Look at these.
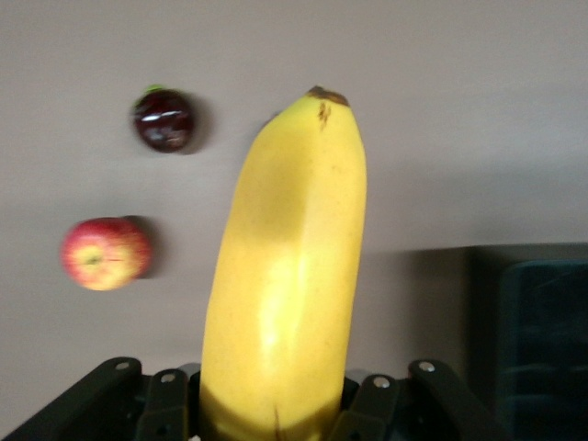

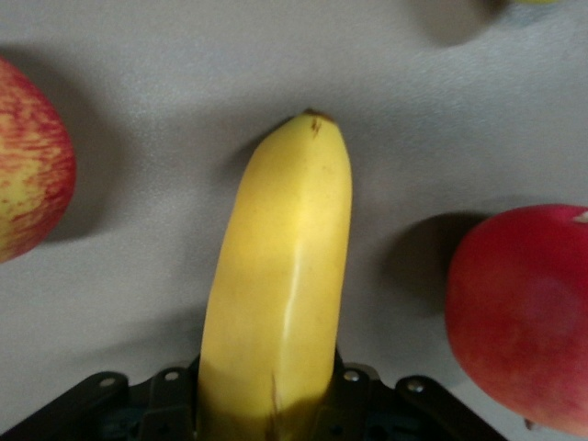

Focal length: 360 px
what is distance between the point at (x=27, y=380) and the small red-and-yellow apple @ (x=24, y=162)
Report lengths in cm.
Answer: 11.1 centimetres
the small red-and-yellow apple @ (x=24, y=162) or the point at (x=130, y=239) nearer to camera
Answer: the small red-and-yellow apple @ (x=24, y=162)
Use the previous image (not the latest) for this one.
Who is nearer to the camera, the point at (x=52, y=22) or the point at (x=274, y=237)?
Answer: the point at (x=274, y=237)
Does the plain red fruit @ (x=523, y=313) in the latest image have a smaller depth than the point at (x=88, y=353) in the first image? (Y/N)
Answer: Y
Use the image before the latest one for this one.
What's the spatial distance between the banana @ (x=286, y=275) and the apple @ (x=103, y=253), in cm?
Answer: 29.9 centimetres
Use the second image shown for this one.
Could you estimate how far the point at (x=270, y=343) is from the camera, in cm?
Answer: 9.8 centimetres
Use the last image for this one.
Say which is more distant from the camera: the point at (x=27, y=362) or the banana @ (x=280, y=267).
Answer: the point at (x=27, y=362)
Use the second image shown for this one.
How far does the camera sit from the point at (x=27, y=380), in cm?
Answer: 14.9 centimetres
